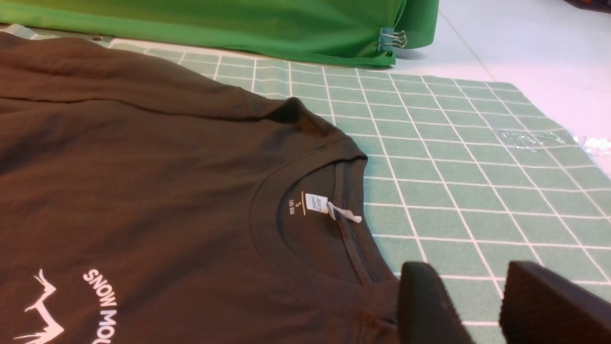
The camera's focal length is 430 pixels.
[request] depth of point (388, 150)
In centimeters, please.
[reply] The range from the camera to point (388, 150) is 46.4 centimeters.
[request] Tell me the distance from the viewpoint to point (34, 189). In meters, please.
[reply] Relative to the camera, point (34, 189) sits at a depth of 0.340 meters.
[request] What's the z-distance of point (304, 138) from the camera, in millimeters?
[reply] Point (304, 138) is at a depth of 455 millimeters.
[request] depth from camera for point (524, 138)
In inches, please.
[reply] The camera is separated from point (524, 138) by 20.8 inches.
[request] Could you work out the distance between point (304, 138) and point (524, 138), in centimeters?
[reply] The Euclidean distance from point (304, 138) to point (524, 138) measures 27.6 centimeters.
